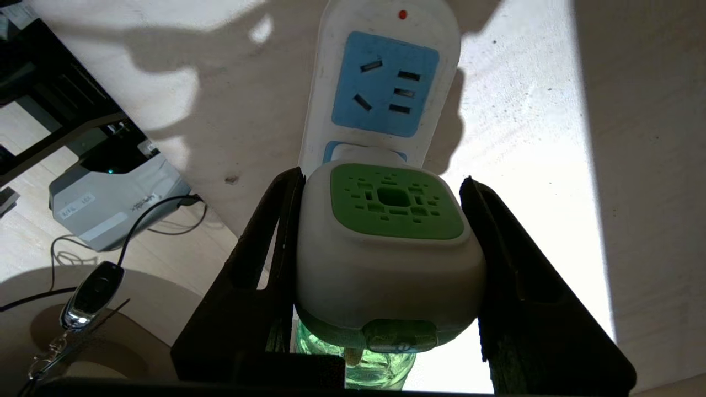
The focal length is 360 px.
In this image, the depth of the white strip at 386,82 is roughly 4.9 in.
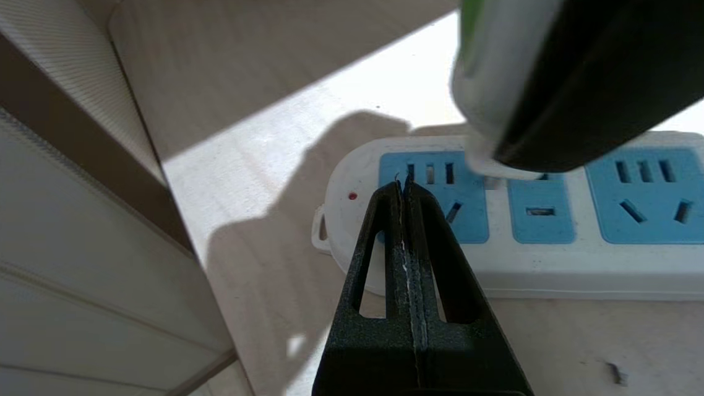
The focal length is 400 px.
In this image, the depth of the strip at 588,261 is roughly 4.8 in.
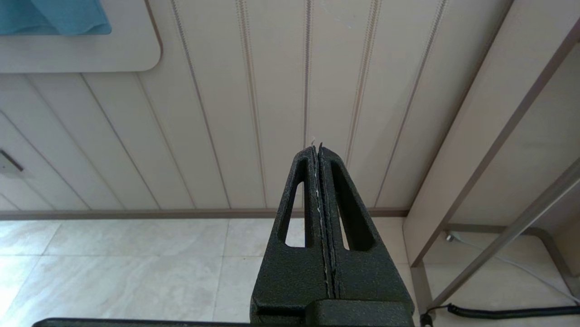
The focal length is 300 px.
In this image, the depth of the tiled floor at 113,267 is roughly 37.1 in.
